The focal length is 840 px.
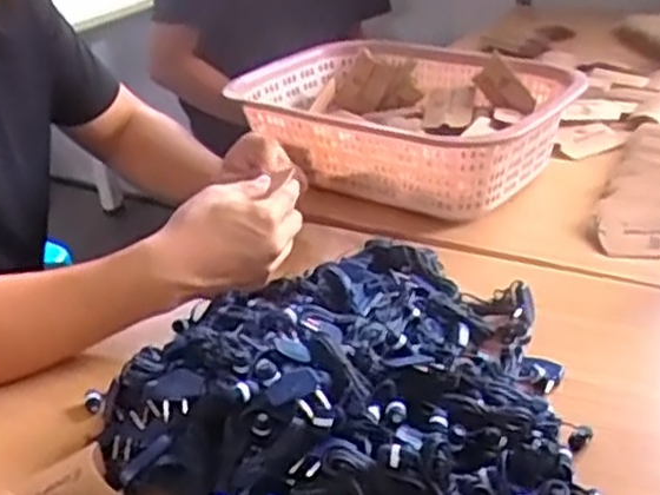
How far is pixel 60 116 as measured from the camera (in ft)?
3.470

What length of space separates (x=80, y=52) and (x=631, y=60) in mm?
688

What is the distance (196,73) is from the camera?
4.807 feet

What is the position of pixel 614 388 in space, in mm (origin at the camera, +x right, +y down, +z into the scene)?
(207, 103, 603)

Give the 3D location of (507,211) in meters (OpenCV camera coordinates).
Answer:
(0.182, -0.037, 0.853)

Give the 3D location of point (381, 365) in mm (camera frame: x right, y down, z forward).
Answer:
(34, 79, 559)

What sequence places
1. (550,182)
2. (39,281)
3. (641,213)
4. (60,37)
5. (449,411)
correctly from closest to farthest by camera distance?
1. (449,411)
2. (39,281)
3. (641,213)
4. (550,182)
5. (60,37)

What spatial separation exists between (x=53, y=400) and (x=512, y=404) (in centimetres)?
35.7

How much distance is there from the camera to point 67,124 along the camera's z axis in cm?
106.7

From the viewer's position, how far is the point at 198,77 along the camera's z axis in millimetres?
1463

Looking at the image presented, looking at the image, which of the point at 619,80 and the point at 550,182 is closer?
the point at 550,182

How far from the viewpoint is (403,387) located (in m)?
0.540

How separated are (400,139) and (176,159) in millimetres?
306

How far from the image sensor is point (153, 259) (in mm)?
673

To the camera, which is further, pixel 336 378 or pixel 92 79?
pixel 92 79

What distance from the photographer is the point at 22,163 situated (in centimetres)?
98.3

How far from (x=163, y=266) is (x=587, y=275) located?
37.1 cm

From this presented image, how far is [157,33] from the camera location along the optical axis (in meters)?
1.530

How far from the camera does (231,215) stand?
0.687m

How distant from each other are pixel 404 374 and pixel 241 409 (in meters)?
0.111

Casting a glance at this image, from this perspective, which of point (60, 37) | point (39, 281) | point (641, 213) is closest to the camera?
point (39, 281)

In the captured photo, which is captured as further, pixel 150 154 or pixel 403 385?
pixel 150 154

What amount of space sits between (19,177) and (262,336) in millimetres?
509
